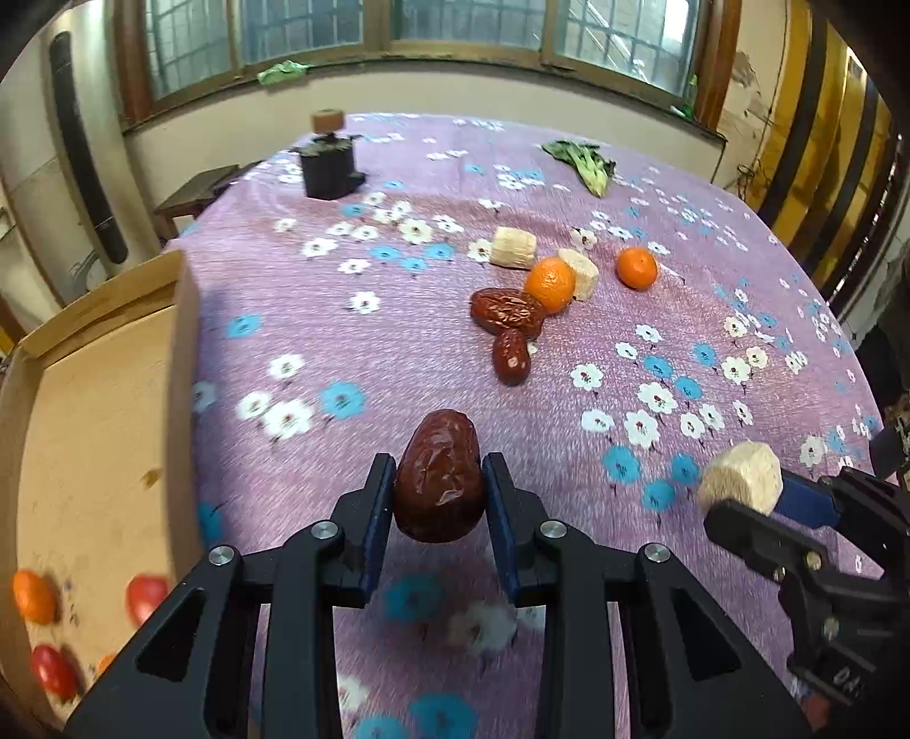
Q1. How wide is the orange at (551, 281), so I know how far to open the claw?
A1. 31 mm, roughly.

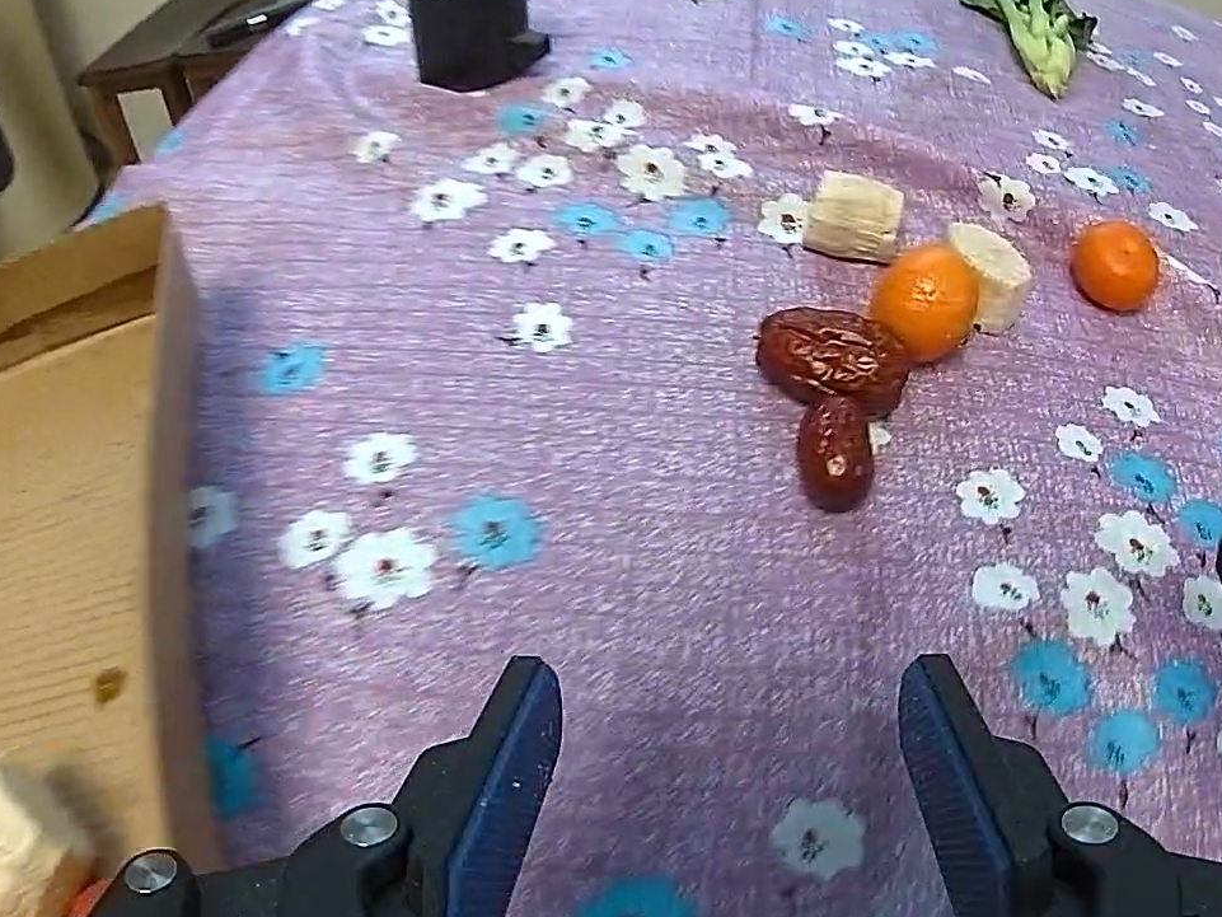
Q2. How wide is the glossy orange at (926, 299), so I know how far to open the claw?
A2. 31 mm, roughly.

